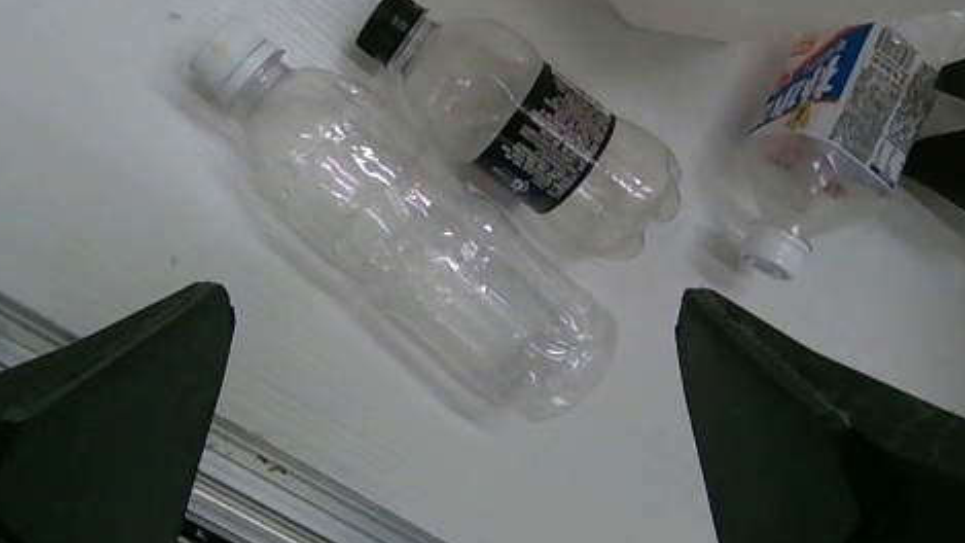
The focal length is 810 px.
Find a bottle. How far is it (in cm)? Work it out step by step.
Location: (496, 107)
Endpoints: (372, 13), (647, 223)
Span in pixels = √((647 - 372)² + (223 - 13)²) = 346 px
Real span ≈ 14.8 cm
Distance from the camera = focal length · real span / span in pixels = 810 · 14.8 / 346 = 34.6 cm
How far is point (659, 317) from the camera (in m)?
0.418
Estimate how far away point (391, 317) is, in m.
0.374
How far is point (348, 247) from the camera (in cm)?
32.6
